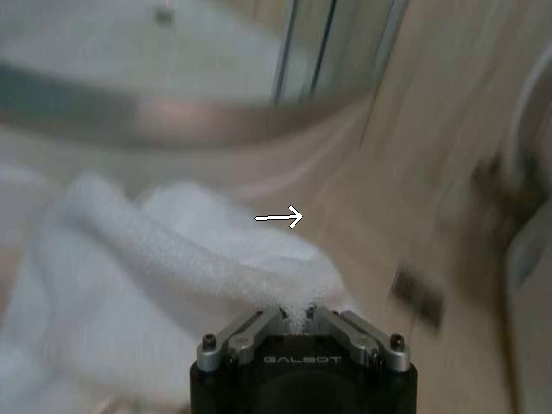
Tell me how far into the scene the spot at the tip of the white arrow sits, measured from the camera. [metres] Roughly 0.517 meters
